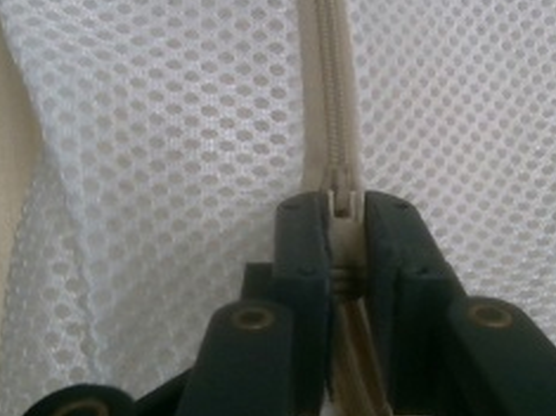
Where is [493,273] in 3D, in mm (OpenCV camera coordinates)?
(51, 15, 119)

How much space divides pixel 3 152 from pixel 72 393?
0.096 meters

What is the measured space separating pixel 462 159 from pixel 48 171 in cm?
10.2

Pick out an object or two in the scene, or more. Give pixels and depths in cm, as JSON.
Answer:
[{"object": "closed zipper", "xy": [330, 60], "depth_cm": 11.2}]

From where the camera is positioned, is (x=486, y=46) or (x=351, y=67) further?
(x=486, y=46)

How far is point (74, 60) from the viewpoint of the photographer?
9.8 centimetres

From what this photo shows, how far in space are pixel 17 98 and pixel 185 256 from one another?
0.079 meters

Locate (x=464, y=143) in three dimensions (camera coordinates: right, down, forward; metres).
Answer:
(0.051, -0.018, 0.139)

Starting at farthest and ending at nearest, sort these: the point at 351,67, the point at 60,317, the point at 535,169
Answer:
the point at 535,169
the point at 351,67
the point at 60,317

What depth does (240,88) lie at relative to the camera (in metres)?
0.104

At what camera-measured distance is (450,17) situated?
148 millimetres

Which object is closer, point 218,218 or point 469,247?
point 218,218

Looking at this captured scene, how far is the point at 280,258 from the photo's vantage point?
0.259ft

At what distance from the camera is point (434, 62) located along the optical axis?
144 mm

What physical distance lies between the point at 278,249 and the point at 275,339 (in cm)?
1.9

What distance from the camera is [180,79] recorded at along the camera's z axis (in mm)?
101

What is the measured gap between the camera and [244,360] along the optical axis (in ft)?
0.203

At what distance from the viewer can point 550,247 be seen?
0.133m
